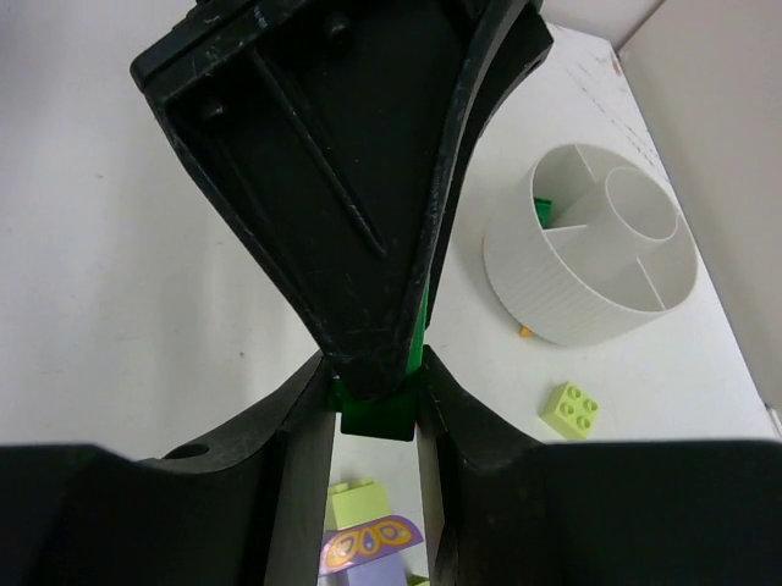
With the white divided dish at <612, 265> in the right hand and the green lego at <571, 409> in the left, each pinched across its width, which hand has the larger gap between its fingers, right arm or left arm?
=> Right arm
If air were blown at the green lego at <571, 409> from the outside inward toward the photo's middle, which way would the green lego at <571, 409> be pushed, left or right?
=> Left
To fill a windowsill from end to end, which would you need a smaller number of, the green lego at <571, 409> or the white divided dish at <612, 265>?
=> The white divided dish
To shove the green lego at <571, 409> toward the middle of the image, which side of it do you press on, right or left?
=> Right
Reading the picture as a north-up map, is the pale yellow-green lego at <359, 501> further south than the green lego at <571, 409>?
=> Yes
